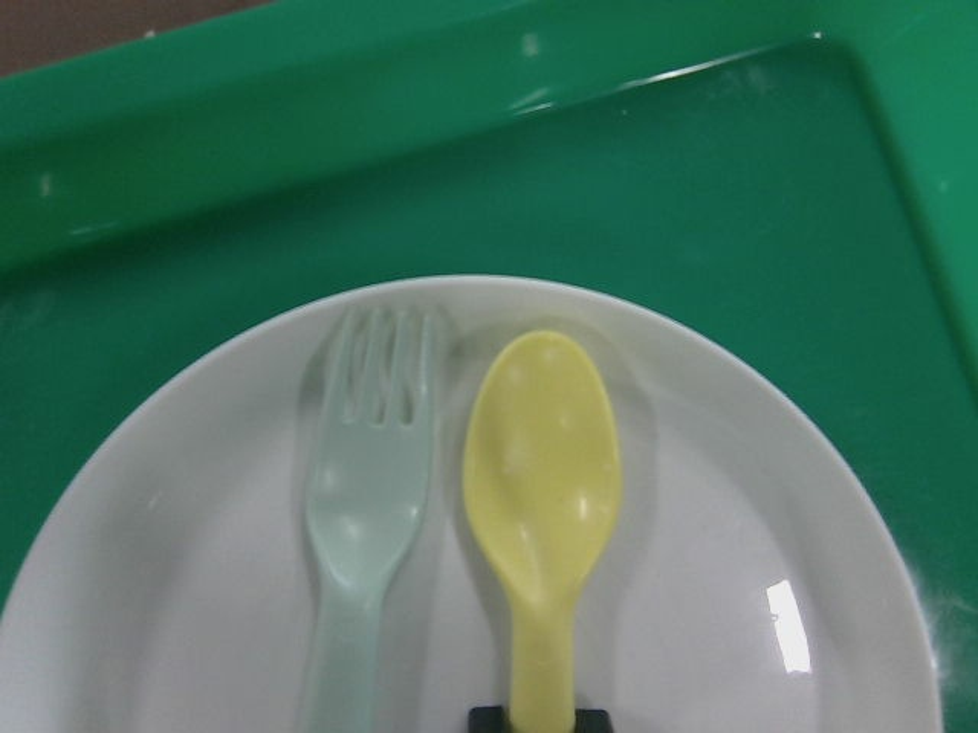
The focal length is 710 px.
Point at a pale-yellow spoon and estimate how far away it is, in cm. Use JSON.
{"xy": [543, 475], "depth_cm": 14.3}
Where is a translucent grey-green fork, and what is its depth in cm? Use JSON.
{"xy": [369, 489], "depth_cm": 14.6}
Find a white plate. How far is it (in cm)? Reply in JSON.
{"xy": [764, 506], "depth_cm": 15.2}
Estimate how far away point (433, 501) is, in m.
0.149
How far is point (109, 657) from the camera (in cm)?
14.4
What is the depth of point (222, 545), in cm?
14.9
